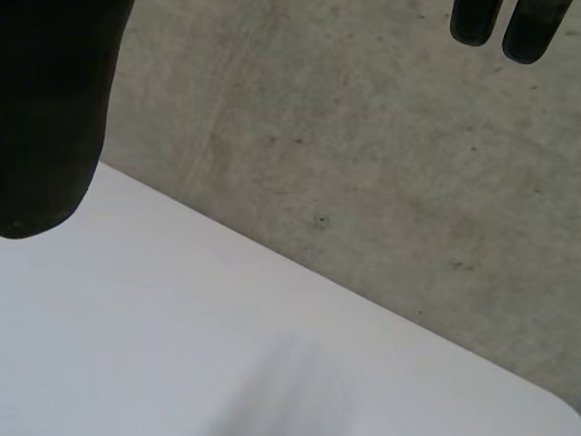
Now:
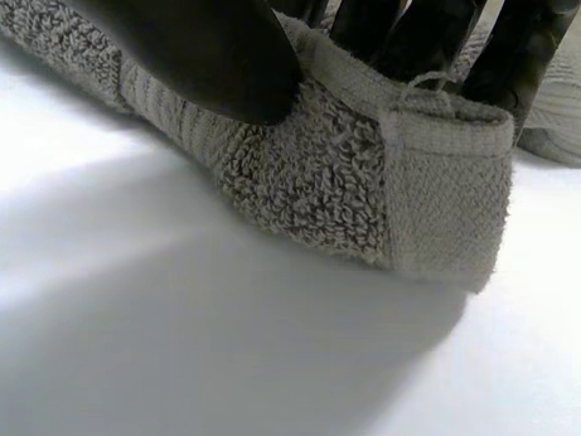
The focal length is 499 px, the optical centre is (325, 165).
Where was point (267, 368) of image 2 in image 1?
out of view
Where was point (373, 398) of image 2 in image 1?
out of view
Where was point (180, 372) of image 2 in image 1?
out of view
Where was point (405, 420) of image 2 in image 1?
out of view
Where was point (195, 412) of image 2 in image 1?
out of view
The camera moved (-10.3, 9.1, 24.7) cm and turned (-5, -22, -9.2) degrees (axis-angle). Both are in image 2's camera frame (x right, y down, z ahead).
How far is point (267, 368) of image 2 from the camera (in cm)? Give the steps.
Match in image 1: out of view, so can't triangulate
Depth by eye ≈ 8.3 cm
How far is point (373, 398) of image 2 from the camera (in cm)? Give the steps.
Match in image 1: out of view, so can't triangulate
Depth by eye ≈ 8.7 cm
